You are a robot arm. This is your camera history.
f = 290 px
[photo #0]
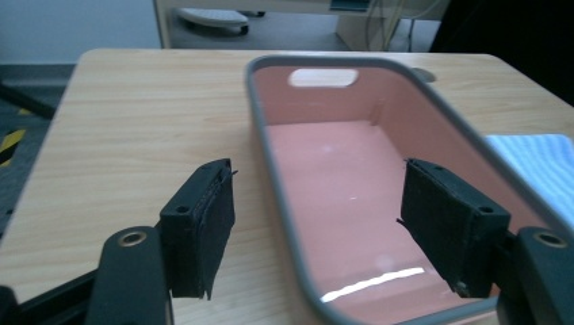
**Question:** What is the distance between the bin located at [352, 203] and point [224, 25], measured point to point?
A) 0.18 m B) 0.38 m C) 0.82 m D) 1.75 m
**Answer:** D

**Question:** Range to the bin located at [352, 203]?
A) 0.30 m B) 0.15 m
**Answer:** A

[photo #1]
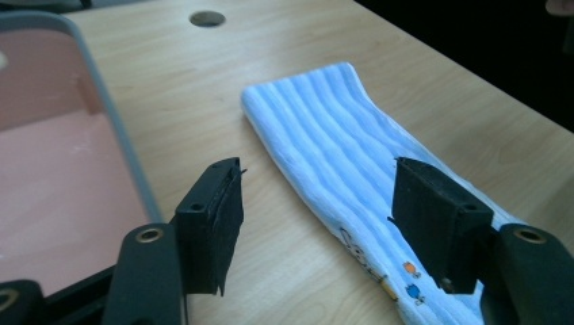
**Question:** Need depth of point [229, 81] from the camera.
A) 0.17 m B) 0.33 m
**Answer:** B

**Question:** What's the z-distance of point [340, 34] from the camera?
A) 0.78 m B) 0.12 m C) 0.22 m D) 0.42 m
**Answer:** D

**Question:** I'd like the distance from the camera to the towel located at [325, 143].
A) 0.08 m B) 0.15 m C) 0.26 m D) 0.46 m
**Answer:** C

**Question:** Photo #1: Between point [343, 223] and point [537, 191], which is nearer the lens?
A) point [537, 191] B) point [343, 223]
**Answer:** B

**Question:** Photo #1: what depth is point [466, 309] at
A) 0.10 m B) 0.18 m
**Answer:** B

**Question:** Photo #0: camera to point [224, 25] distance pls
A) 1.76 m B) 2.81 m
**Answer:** A

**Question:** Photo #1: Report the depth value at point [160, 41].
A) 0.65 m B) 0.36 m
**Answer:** B

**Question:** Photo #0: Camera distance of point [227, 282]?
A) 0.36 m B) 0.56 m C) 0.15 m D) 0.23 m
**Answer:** D

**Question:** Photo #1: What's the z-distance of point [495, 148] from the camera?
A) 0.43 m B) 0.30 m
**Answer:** B

